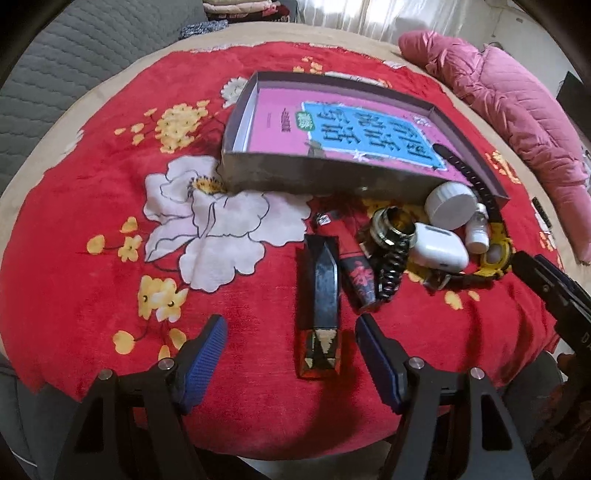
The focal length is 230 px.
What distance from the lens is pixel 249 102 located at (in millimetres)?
217

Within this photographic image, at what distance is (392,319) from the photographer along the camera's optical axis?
0.432ft

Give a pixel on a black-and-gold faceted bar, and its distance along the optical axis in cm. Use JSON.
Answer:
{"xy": [320, 295], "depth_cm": 12.1}

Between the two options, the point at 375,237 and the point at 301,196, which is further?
the point at 301,196

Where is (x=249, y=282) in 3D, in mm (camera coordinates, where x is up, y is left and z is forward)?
(-14, 25, 129)

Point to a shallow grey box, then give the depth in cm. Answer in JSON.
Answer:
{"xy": [325, 177], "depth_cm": 15.8}

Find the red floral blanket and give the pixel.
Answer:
(92, 222)

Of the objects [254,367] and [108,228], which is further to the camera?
[108,228]

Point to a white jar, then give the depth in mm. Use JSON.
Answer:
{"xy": [451, 205], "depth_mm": 150}

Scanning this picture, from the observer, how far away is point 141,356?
108mm

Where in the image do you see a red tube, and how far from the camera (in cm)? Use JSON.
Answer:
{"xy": [357, 273], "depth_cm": 13.9}

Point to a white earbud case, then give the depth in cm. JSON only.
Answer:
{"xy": [438, 249], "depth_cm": 14.7}

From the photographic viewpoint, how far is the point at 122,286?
122 mm

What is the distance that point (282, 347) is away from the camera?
11.7 centimetres

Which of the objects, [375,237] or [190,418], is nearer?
[190,418]

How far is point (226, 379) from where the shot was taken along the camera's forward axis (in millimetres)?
105

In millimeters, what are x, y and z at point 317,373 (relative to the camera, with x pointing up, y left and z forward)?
(-60, -13, 107)

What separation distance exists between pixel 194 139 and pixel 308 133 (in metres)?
0.12

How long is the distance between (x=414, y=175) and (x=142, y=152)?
0.26m

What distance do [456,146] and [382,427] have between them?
1.164 feet

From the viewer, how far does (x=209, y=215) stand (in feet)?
0.47

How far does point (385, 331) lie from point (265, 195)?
0.413 feet

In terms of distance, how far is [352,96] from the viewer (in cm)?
27.2
